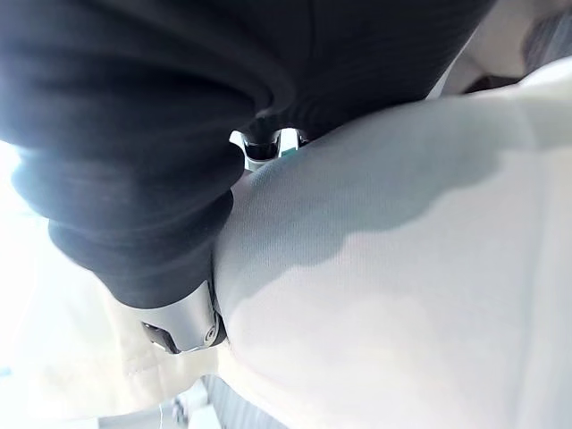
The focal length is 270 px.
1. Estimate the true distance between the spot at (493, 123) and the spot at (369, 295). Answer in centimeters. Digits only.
5.9
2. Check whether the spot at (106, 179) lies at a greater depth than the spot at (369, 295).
no
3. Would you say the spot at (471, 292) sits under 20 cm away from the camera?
yes
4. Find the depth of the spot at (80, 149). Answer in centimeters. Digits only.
4.2
